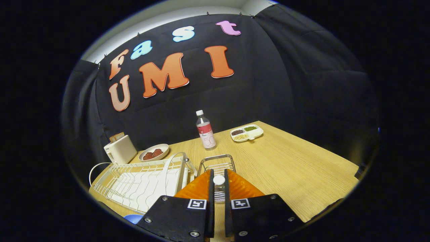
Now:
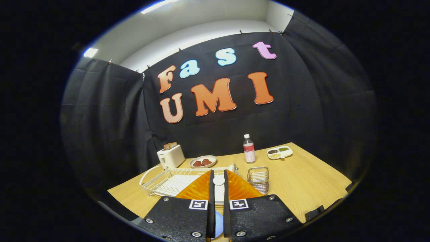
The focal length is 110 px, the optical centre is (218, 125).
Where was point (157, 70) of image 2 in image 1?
[111, 57]
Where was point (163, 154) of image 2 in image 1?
[108, 148]
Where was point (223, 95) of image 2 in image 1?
[173, 71]
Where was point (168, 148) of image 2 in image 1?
[114, 140]
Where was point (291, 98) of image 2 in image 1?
[255, 72]
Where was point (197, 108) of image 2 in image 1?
[144, 88]
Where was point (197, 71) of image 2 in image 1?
[149, 50]
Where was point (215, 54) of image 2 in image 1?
[172, 32]
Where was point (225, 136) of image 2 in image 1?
[177, 119]
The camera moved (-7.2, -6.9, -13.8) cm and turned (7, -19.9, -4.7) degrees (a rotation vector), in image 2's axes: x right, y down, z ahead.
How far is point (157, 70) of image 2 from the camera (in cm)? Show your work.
Match in image 1: (111, 57)
Lens distortion: too large to triangulate
Depth ≈ 99.1 cm
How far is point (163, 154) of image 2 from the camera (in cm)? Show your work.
Match in image 1: (108, 148)
Lens distortion: too large to triangulate
Depth ≈ 64.3 cm
